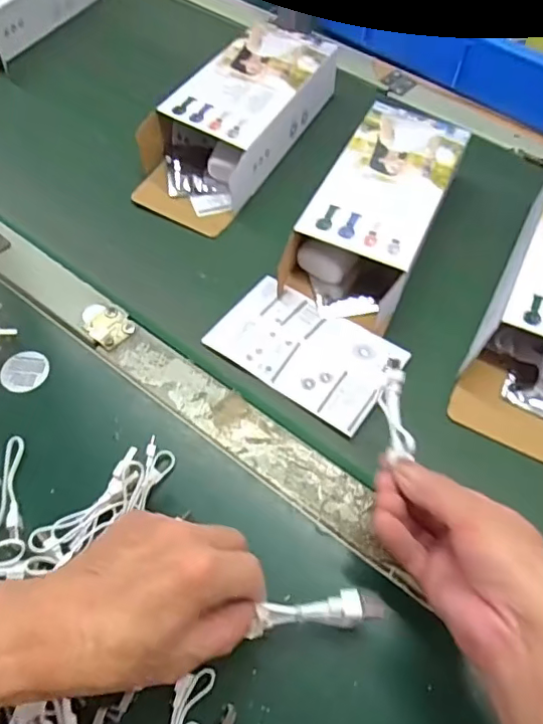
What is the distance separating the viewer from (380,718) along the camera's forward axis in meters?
0.309

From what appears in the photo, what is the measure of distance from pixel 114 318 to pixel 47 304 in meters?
0.052

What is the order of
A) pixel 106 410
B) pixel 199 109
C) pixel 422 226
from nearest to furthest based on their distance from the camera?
pixel 106 410 < pixel 422 226 < pixel 199 109

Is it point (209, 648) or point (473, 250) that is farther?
point (473, 250)

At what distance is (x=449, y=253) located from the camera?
0.523 m

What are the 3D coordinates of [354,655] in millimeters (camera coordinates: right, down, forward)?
(48, 170, 327)

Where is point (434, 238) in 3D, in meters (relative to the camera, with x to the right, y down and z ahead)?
(0.154, -0.116, 0.530)

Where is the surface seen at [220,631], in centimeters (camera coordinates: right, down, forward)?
(-2.5, 13.3, 27.7)

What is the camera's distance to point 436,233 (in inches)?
20.92

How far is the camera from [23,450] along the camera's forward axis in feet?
1.250

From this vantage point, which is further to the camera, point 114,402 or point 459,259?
point 459,259

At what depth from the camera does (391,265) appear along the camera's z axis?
432 mm

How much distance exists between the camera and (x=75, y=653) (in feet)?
0.756

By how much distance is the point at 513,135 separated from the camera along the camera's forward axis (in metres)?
0.593

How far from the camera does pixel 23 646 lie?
0.226m

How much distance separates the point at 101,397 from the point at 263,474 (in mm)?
129

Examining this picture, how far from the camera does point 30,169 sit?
652mm

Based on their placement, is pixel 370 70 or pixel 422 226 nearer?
pixel 422 226

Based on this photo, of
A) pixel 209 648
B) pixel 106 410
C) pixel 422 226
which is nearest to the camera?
pixel 209 648

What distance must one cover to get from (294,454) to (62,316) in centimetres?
21.2

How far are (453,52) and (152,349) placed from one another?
45.5 cm

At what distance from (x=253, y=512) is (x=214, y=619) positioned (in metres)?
0.110

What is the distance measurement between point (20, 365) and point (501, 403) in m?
0.361
